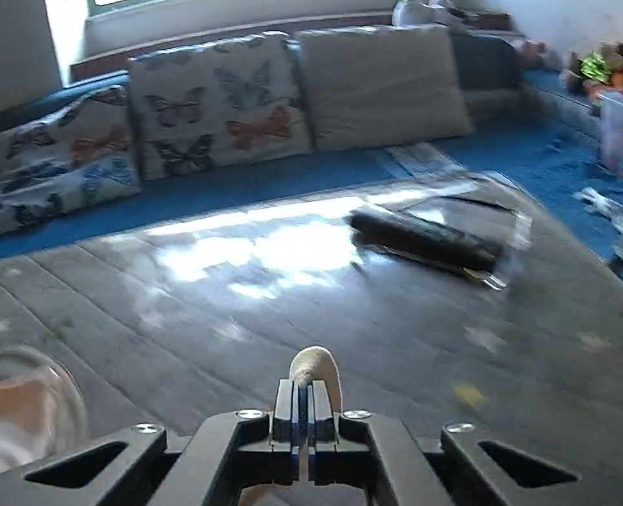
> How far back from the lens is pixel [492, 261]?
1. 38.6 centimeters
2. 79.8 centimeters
1
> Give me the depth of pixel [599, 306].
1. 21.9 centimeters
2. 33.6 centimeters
2
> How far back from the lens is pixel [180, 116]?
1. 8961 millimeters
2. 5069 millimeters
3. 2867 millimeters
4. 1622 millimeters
4
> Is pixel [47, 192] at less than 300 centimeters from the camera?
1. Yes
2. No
1
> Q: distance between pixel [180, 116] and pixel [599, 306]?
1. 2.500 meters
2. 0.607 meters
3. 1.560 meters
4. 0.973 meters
3
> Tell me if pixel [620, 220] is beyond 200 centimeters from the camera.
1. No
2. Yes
1
